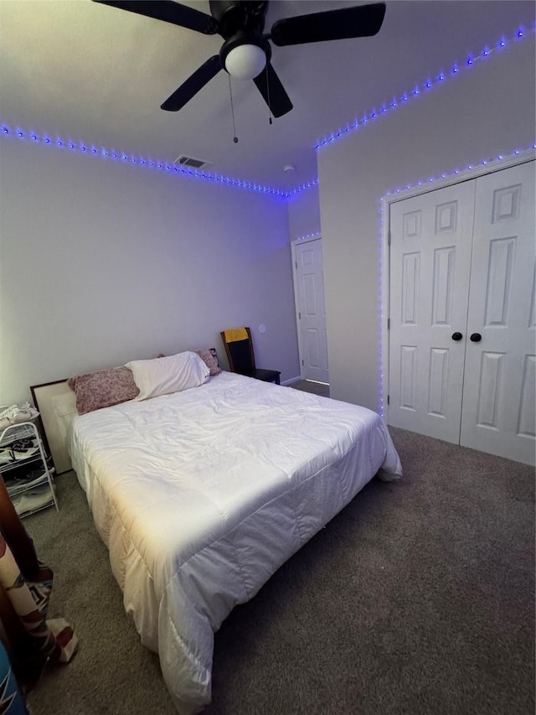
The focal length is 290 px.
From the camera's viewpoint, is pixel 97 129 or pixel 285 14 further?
pixel 97 129

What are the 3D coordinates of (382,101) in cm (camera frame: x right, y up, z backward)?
(91, 203, -231)

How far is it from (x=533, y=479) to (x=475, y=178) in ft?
6.94

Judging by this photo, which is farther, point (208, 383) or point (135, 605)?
point (208, 383)

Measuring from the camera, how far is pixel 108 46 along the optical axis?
158 centimetres

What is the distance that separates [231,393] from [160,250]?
1.72 meters

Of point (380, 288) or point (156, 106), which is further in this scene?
point (380, 288)

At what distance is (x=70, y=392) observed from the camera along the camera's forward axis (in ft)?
8.24

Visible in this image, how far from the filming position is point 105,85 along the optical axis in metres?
1.85

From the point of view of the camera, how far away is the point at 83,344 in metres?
2.64

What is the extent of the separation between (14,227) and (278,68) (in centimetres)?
225

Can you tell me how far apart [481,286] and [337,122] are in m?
1.84

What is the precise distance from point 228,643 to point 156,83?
10.0 ft

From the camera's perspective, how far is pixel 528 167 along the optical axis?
6.08 ft

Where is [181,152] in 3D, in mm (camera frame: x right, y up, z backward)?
(-820, 1932, -2758)

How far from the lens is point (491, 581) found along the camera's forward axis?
53.2 inches

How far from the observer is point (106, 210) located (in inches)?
106

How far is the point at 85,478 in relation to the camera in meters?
1.74

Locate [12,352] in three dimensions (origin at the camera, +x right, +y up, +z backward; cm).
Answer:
(-205, 4, -233)

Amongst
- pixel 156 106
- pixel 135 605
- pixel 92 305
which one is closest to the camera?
pixel 135 605

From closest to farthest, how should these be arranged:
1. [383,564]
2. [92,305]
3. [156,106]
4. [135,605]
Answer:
[135,605]
[383,564]
[156,106]
[92,305]

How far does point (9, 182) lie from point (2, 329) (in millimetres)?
1132

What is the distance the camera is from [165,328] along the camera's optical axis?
311cm
